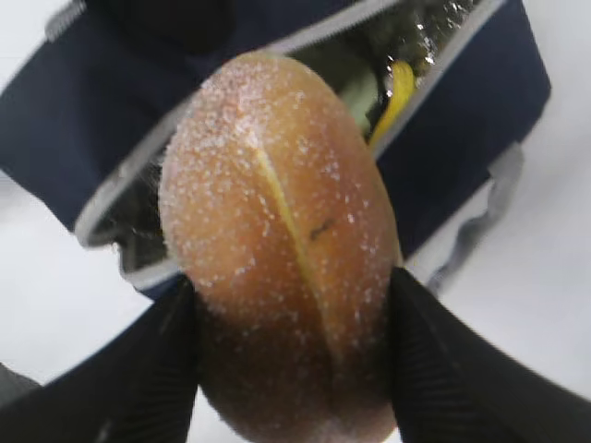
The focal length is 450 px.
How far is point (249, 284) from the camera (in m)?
0.097
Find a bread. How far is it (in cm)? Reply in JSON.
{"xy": [282, 241], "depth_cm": 9.4}
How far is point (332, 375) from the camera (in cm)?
10.0
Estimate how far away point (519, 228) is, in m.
0.343
